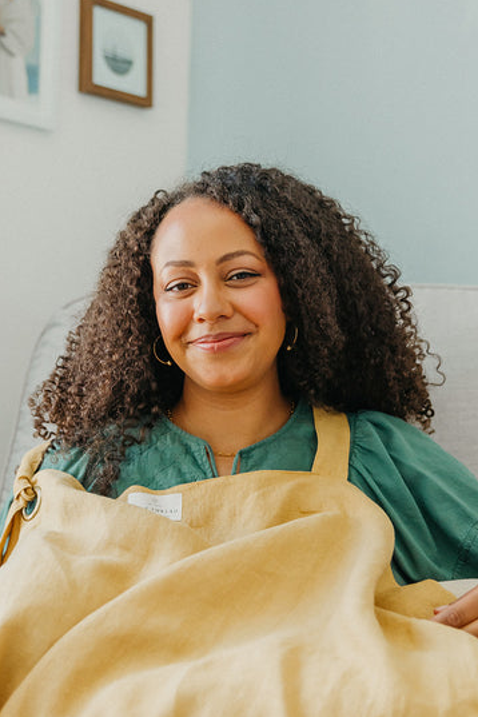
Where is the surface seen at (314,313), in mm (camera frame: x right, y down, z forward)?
(99, -59, 1189)

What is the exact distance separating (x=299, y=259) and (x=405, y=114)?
2.26 ft

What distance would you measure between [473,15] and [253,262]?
81 centimetres

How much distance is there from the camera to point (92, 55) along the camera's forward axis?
76.5 inches

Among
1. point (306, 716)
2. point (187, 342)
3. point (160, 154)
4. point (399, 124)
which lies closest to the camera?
point (306, 716)

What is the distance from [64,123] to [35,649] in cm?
140

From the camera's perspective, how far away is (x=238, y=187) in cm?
119

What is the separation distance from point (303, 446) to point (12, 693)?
20.7 inches

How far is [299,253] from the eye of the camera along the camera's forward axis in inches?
46.4

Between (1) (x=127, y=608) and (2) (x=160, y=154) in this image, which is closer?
(1) (x=127, y=608)

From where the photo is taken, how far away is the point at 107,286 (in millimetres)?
1280

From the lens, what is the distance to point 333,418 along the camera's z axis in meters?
1.19

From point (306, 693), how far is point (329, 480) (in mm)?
371

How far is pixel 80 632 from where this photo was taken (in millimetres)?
736

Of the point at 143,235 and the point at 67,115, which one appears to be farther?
the point at 67,115

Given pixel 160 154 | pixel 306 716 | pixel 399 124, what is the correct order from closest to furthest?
1. pixel 306 716
2. pixel 399 124
3. pixel 160 154

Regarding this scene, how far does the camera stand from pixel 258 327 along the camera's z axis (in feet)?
3.72

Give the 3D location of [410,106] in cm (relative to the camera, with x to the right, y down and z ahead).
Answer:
(33, -48, 172)

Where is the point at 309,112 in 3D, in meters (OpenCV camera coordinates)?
(0.15, -0.51, 1.89)

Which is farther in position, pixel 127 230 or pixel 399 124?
pixel 399 124

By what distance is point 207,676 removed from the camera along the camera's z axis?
69cm

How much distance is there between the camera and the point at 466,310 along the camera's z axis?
1.37m

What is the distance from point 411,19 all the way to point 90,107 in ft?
2.32
